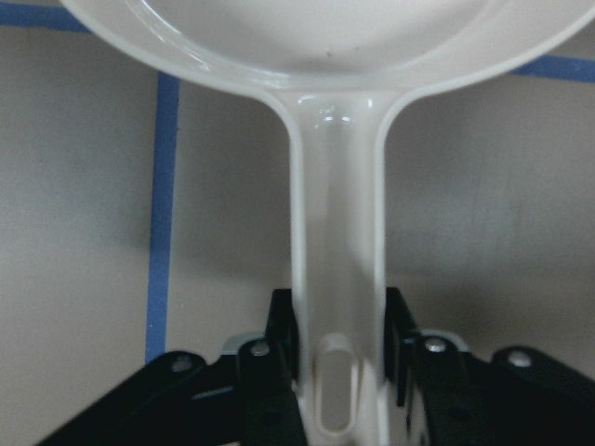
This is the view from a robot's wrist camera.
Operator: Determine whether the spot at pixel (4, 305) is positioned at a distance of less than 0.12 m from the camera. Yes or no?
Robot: No.
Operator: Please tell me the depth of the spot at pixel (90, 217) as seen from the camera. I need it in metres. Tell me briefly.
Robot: The depth of the spot at pixel (90, 217) is 0.208 m.
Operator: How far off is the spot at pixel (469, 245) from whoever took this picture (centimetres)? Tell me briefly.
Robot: The camera sees the spot at pixel (469, 245) at a depth of 20.3 cm.
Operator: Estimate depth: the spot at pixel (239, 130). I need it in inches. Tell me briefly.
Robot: Relative to the camera, the spot at pixel (239, 130) sits at a depth of 7.9 in.
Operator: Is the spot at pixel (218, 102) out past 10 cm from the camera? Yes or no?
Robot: Yes.
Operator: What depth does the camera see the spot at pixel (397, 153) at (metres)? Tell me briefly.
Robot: The spot at pixel (397, 153) is at a depth of 0.197 m.
